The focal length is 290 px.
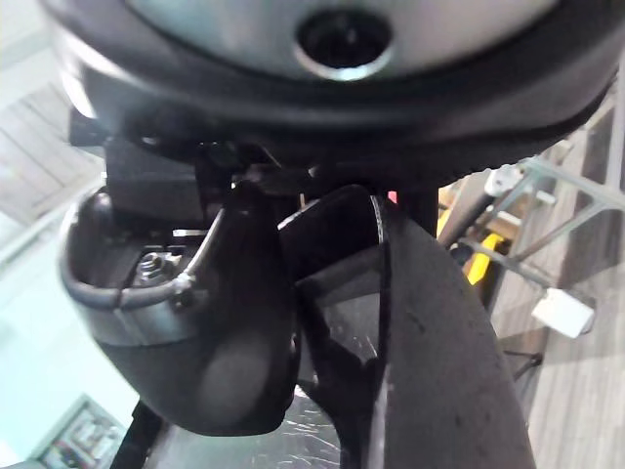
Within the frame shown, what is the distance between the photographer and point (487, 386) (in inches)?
2.31

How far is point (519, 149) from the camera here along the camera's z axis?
0.205ft

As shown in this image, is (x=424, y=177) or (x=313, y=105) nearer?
(x=313, y=105)

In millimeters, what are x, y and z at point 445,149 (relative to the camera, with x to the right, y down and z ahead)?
(27, -19, 62)

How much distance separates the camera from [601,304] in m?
1.04

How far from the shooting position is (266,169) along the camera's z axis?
0.07 metres

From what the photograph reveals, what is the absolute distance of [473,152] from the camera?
6.4 cm

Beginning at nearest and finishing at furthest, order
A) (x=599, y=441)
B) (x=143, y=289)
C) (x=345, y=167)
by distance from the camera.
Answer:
1. (x=143, y=289)
2. (x=345, y=167)
3. (x=599, y=441)

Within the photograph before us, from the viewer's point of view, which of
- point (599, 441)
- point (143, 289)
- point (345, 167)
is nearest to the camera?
point (143, 289)

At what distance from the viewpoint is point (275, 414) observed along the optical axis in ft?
0.22

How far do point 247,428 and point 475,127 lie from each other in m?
0.08

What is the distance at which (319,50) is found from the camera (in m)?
0.05

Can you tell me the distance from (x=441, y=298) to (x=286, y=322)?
1.36 inches

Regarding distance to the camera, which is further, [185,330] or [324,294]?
[324,294]

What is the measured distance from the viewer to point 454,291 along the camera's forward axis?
0.07m

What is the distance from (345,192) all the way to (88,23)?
0.06 m

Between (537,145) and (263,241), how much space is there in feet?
0.20

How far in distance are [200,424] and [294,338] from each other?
0.081ft

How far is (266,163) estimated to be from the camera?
0.07 meters

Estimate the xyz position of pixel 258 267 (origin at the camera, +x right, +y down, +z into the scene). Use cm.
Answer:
(-1.3, 0.6, 6.1)

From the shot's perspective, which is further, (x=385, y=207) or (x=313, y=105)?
(x=385, y=207)

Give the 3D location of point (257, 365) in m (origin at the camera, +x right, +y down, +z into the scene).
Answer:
(-0.012, 0.026, 0.060)

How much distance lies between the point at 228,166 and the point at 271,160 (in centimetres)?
1.0
